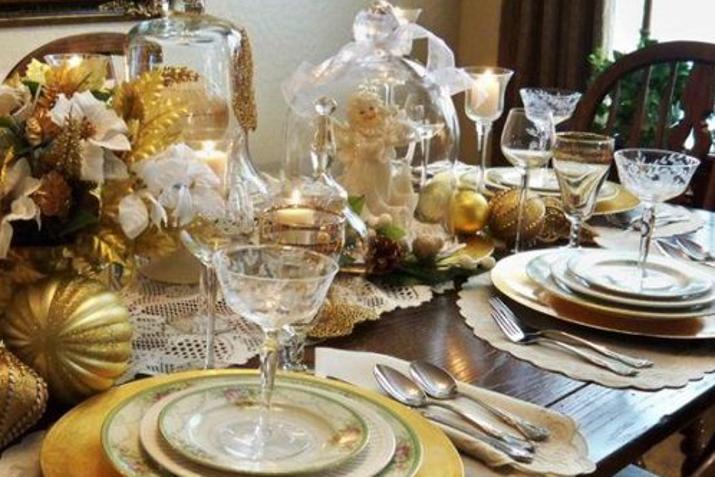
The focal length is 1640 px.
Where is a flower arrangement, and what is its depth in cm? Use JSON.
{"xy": [42, 164], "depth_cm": 154.3}
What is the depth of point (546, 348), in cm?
174.2
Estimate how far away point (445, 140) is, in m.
2.150
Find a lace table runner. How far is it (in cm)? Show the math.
Position in the image: (239, 338)
Opposite edges: (135, 335), (431, 295)
Size in the image = √((431 - 135)² + (335 - 295)²) = 299 px
True size ≈ 32.3 cm
Distance = focal length × true size / size in the image = 1640 × 32.3 / 299 = 177.2 cm
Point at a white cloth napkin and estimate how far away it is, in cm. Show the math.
Position in the image: (547, 453)
Opposite edges: (315, 352), (593, 464)
Size in the image = √((593 - 315)² + (464 - 352)²) = 300 px
True size ≈ 27.8 cm
Distance = focal length × true size / size in the image = 1640 × 27.8 / 300 = 152.0 cm
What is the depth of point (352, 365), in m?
1.663
